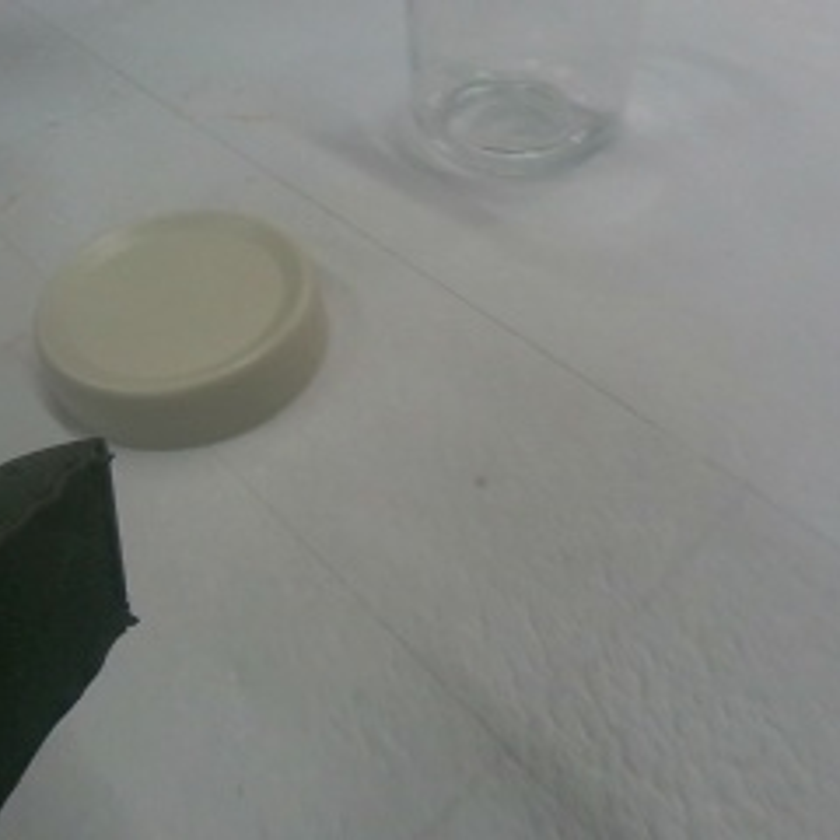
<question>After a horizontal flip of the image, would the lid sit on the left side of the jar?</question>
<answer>no</answer>
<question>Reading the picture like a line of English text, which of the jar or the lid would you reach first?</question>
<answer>the lid</answer>
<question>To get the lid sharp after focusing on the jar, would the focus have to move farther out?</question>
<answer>no</answer>
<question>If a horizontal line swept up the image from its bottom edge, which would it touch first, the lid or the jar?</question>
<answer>the lid</answer>
